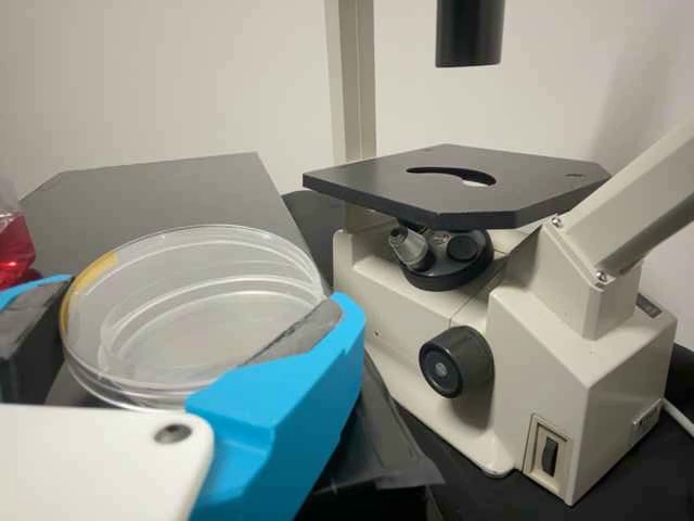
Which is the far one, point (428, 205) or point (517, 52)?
Point (517, 52).
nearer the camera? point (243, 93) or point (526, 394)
Point (526, 394).
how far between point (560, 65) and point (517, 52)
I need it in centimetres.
5.4cm.
